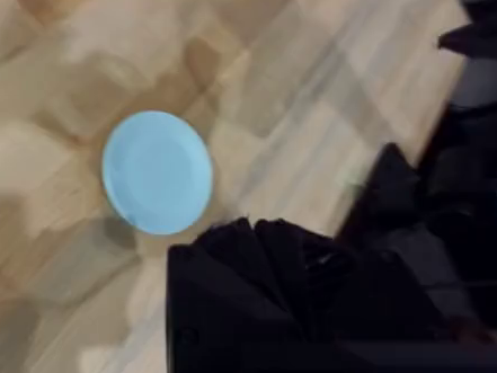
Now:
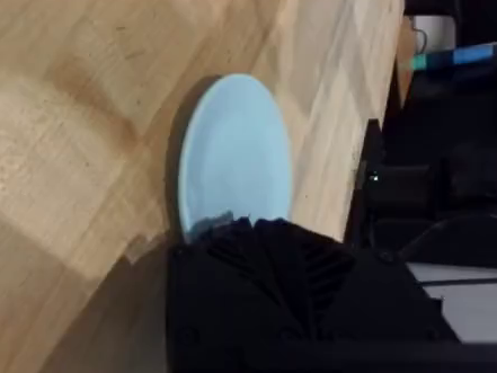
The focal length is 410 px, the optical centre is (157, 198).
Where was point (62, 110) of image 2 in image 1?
[37, 132]
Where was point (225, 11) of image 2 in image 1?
[158, 80]
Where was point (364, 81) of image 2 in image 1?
[375, 111]
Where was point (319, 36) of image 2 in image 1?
[282, 82]
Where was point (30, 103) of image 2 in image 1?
[21, 129]
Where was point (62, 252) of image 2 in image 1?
[33, 190]
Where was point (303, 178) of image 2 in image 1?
[259, 182]
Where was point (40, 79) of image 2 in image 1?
[26, 120]
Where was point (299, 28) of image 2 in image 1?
[249, 80]
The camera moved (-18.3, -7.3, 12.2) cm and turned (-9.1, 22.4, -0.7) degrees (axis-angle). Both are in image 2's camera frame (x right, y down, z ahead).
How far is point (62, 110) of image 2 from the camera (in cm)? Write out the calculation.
Same point in image 1: (37, 132)
Lens distortion: small
With the camera's turn undone = (37, 132) rotated by (9.1, -22.4, 0.7) degrees = (-182, 34)
Shift in x = -182 - 62 = -244 px
Pixels from centre = -182 - 157 = -339 px
Depth = (focal length * move right - pixels from centre * move ahead) / shift = (410 * (-18.3) - (-339) * 12.2) / (-244) = (-7503 - (-4135.8)) / (-244) = -3367.2 / (-244) = 13.8 cm
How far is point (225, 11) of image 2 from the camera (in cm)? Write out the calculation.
Same point in image 1: (158, 80)
Lens distortion: small
With the camera's turn undone = (158, 80) rotated by (9.1, -22.4, 0.7) degrees = (-15, -10)
Shift in x = -15 - 225 = -240 px
Pixels from centre = -15 - 157 = -172 px
Depth = (focal length * move right - pixels from centre * move ahead) / shift = (410 * (-18.3) - (-172) * 12.2) / (-240) = (-7503 - (-2098.4)) / (-240) = -5404.6 / (-240) = 22.5 cm
